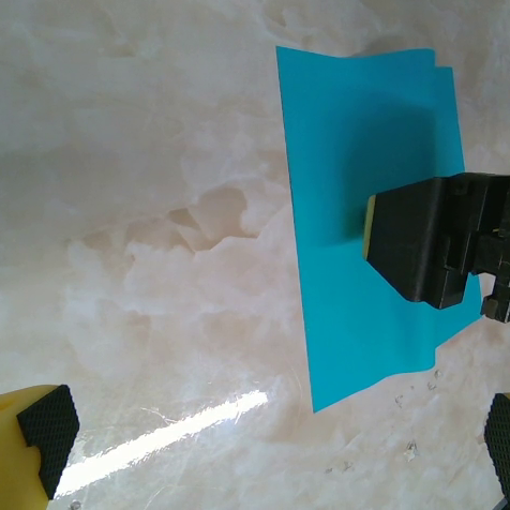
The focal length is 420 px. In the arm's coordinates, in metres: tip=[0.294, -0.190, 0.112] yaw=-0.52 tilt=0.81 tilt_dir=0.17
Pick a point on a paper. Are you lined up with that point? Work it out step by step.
Paper: pixel (372, 121)
Where the gripper would land, going straight down: (128, 344)
Gap right in the image ~ 0.145 m
Gap up in the image ~ 0.122 m
Image right, in the arm's axes = (cos(yaw), sin(yaw)) = (cos(-0.52), sin(-0.52)) = (0.868, -0.497)
Image up, in the arm's axes = (-sin(yaw), cos(yaw)) = (0.497, 0.868)
Move = gap right * image right + gap up * image up = 0.145 * (0.868, -0.497) + 0.122 * (0.497, 0.868) = (0.186, 0.034) m
Target = tip + move = (0.294, -0.190) + (0.186, 0.034) = (0.480, -0.156) m
Distance to move = sqrt(0.186**2 + 0.034**2) = 0.189 m
Lined up (within 0.02 m)? 0.189 >= 0.02, so no
